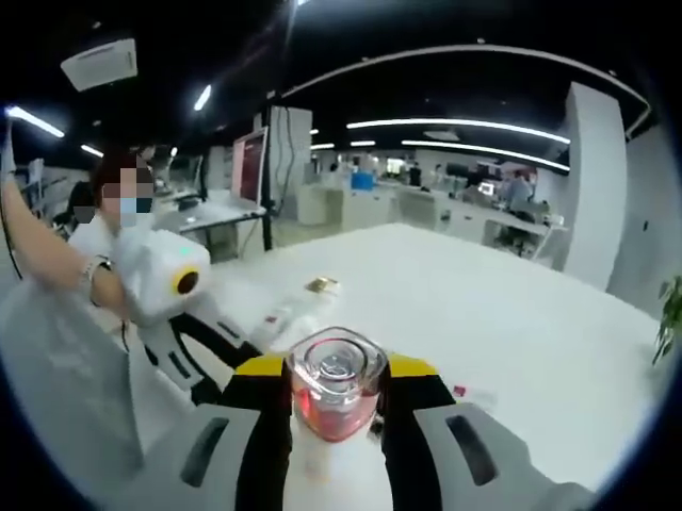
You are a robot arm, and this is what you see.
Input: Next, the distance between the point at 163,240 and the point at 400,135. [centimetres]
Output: 506.6 cm
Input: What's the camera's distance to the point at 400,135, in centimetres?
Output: 423.7 cm
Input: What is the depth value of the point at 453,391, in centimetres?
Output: 20.0 cm
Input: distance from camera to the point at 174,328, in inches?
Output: 6.0 in
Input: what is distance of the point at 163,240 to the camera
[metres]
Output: 0.137 m
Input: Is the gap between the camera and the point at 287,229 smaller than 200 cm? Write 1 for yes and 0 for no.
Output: 0
